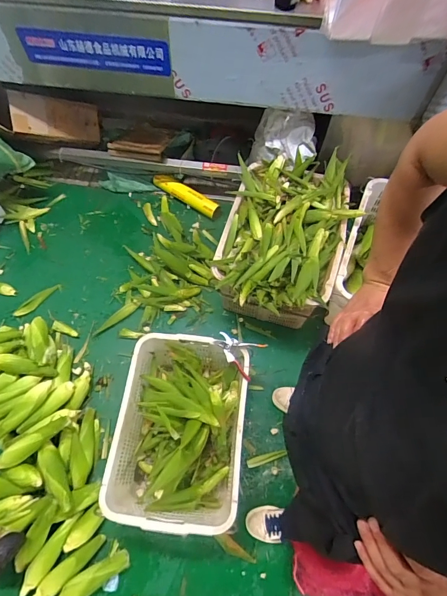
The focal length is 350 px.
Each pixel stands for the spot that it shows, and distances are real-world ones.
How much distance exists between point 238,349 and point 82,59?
132.1 cm

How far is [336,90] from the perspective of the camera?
130.7 cm

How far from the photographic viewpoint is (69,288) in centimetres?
175.6

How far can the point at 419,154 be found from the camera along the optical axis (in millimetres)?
469

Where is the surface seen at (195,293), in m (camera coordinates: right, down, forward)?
(-0.136, -0.022, 1.706)

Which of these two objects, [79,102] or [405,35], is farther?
[79,102]

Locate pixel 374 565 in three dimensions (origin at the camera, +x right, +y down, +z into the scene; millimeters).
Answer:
(196, 345, 449)

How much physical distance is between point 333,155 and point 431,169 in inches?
43.11

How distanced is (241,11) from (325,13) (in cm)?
27.2

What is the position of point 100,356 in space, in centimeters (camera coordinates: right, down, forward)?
(-56.3, 26.8, 158.7)

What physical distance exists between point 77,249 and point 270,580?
1680 millimetres

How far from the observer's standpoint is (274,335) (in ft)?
5.348

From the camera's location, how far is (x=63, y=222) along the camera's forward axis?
1934mm

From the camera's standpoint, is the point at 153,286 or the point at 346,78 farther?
the point at 153,286

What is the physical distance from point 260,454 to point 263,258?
0.775 metres

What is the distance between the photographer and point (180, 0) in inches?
46.15

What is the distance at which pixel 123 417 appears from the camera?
1.234 meters

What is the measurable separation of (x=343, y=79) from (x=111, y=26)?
2.830 ft

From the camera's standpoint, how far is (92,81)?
1.505 m

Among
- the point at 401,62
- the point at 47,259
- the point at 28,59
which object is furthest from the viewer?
the point at 47,259

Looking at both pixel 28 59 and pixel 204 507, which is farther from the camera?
pixel 28 59

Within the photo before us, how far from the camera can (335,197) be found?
1499 mm

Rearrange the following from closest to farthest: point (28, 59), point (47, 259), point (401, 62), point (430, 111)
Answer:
point (401, 62), point (430, 111), point (28, 59), point (47, 259)
